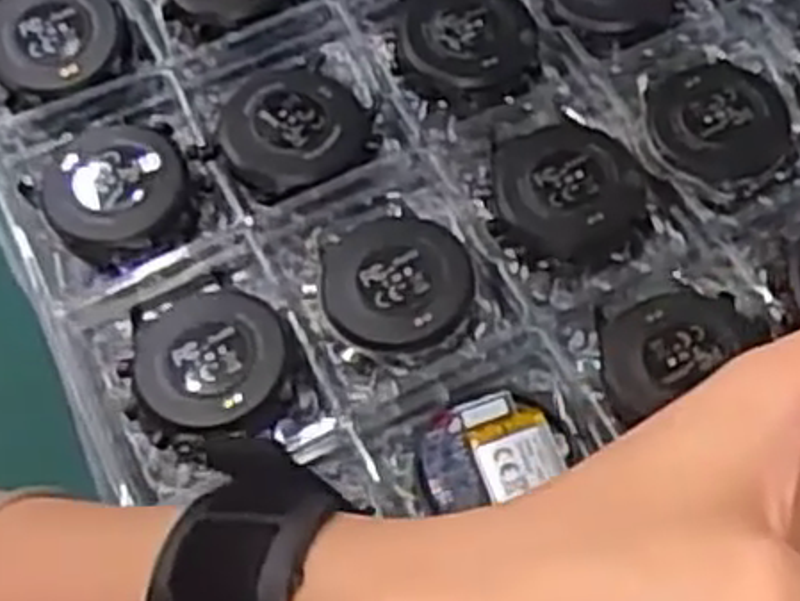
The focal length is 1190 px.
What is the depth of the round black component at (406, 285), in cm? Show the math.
Edges: (317, 285), (476, 285)
True size ~ 4.5 cm
Size in pixels = 476 - 317 = 159 px
Distance from the camera = focal length * true size / size in pixels = 1190 * 4.5 / 159 = 33.7 cm
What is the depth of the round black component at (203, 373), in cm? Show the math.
Edges: (128, 364), (299, 364)
True size ~ 4.7 cm
Size in pixels = 299 - 128 = 171 px
Distance from the camera = focal length * true size / size in pixels = 1190 * 4.7 / 171 = 32.7 cm
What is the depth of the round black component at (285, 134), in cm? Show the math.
Edges: (224, 163), (357, 97)
True size ~ 4.6 cm
Size in pixels = sqrt((357 - 224)**2 + (163 - 97)**2) = 148 px
Distance from the camera = focal length * true size / size in pixels = 1190 * 4.6 / 148 = 37.0 cm
